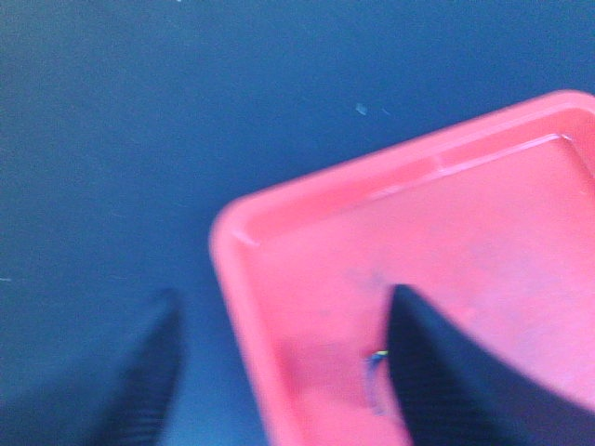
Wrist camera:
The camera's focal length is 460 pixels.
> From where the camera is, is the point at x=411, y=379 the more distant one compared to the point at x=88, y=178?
No
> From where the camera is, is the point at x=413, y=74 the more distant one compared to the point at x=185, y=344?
Yes
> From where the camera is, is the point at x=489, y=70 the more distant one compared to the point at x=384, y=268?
Yes
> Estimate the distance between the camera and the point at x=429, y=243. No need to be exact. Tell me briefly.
The camera is 38 cm from the point at x=429, y=243.
